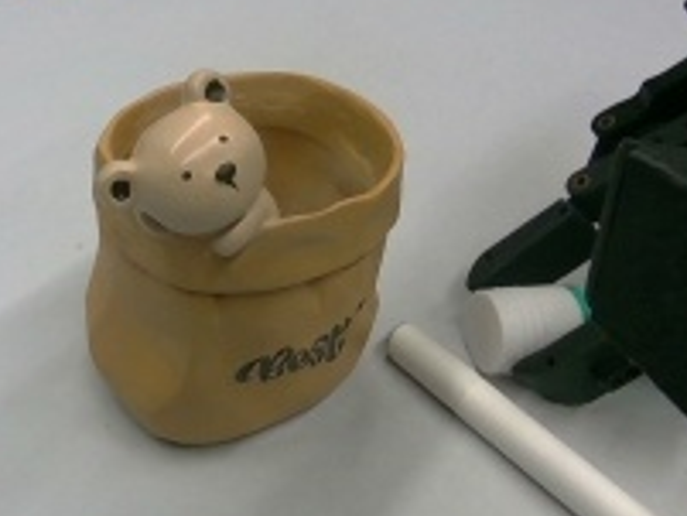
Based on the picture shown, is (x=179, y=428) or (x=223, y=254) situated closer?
(x=223, y=254)

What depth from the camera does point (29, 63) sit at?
0.35 metres

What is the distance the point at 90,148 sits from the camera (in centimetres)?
30.6

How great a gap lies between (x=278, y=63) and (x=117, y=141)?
210 mm

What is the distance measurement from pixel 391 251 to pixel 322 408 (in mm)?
77

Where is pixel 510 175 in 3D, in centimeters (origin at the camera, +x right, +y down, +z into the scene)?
(6.8, -3.5, 32.7)

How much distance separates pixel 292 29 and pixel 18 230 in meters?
0.21

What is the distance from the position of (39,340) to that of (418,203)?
157mm

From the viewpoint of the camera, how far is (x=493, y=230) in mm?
299

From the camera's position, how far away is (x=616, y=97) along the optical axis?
390 millimetres

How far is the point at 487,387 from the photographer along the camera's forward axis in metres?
0.23

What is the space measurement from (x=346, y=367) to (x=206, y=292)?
0.213 feet

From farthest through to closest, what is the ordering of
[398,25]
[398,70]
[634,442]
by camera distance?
[398,25] → [398,70] → [634,442]

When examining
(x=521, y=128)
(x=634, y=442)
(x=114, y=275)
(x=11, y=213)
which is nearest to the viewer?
(x=114, y=275)

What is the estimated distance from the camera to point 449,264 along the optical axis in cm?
28.1

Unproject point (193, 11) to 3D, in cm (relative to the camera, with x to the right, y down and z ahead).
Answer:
(-8.6, -14.2, 41.3)

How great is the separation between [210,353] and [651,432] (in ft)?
0.44

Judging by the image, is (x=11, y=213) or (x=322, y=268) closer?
(x=322, y=268)

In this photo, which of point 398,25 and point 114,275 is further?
point 398,25

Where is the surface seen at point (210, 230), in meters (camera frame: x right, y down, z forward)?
(-0.028, -0.006, 0.152)

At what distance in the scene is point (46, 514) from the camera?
18.7cm

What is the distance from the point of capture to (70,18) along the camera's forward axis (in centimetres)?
39.2

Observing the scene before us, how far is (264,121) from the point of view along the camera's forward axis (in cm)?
21.9
